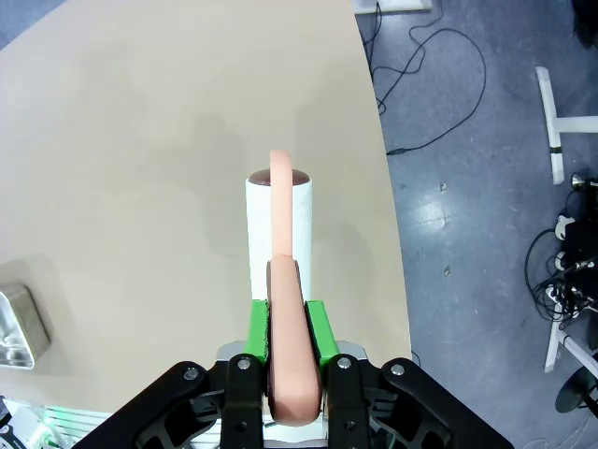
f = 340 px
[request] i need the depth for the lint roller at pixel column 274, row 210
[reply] The lint roller at pixel column 274, row 210 sits 18.1 centimetres from the camera.
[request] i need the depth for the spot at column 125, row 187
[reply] The spot at column 125, row 187 sits 34.2 centimetres from the camera.
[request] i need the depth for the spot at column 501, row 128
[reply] The spot at column 501, row 128 sits 105.9 centimetres from the camera.
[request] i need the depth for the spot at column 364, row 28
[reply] The spot at column 364, row 28 sits 101.7 centimetres from the camera.
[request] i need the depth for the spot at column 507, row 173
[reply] The spot at column 507, row 173 sits 109.4 centimetres from the camera.
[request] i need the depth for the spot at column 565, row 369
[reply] The spot at column 565, row 369 sits 127.8 centimetres from the camera.
